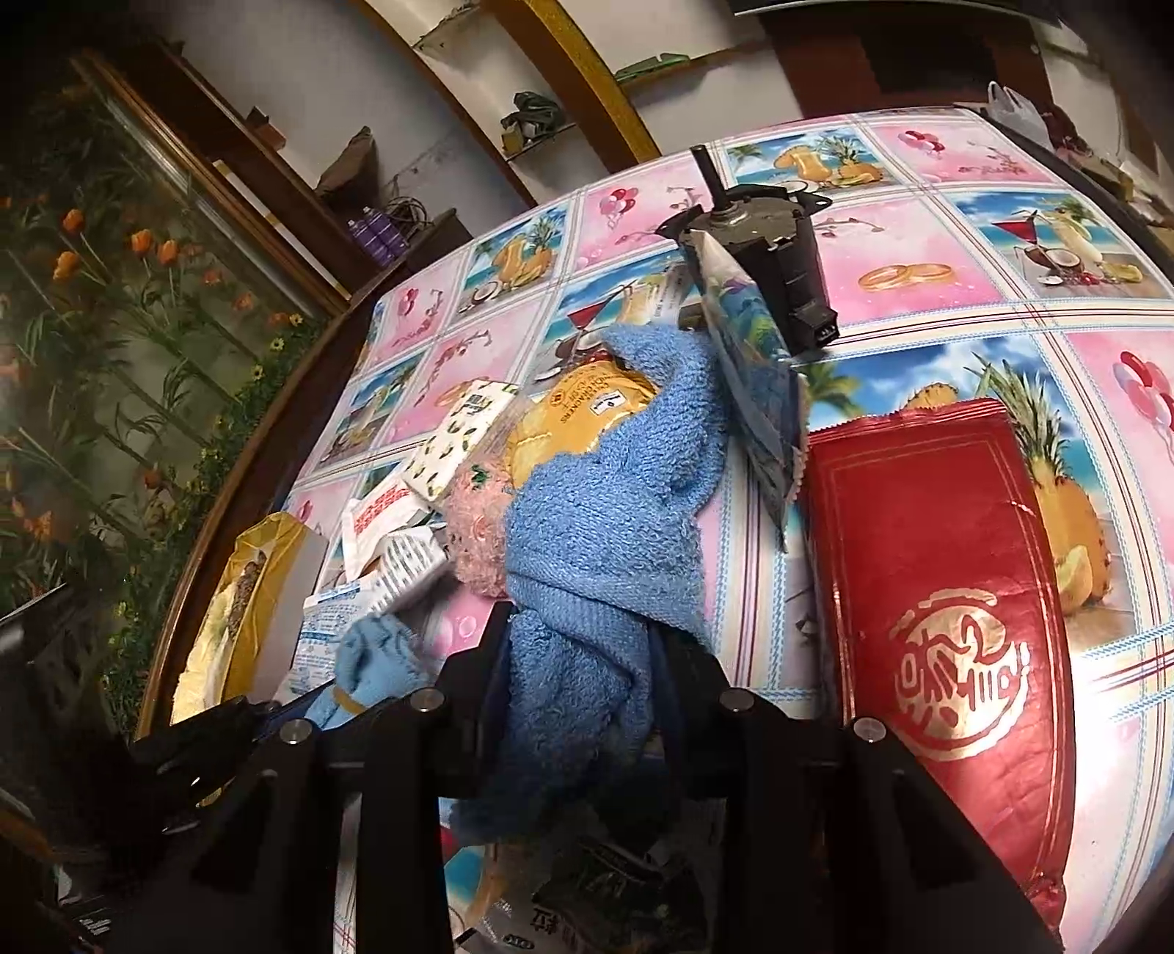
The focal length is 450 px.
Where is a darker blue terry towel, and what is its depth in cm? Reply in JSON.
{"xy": [602, 543], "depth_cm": 10.9}
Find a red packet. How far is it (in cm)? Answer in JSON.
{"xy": [946, 587], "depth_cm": 7.7}
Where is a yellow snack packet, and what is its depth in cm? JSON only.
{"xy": [580, 418], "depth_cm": 16.3}
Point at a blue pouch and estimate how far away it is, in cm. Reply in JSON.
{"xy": [748, 381], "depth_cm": 11.1}
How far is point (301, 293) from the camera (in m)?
1.099
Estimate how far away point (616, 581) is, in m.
0.104
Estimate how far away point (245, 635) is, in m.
0.216
